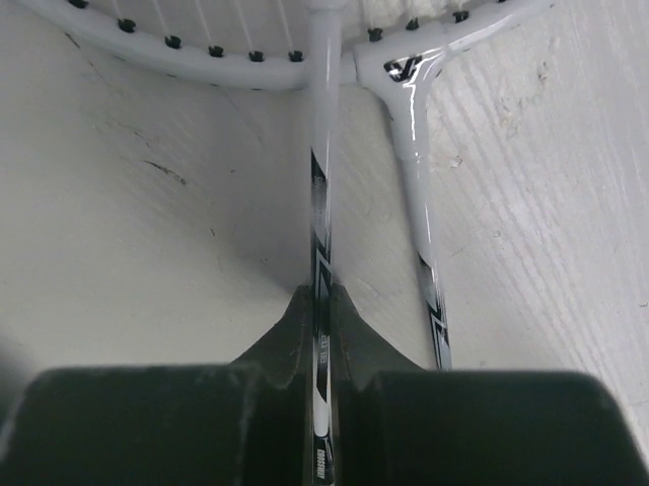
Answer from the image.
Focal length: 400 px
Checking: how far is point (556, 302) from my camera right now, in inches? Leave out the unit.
6.3
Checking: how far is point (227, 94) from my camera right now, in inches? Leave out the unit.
4.0
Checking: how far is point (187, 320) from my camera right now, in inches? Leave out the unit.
6.3
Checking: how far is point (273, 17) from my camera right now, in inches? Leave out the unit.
3.6
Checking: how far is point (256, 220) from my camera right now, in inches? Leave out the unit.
5.1
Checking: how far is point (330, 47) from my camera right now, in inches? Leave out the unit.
3.6
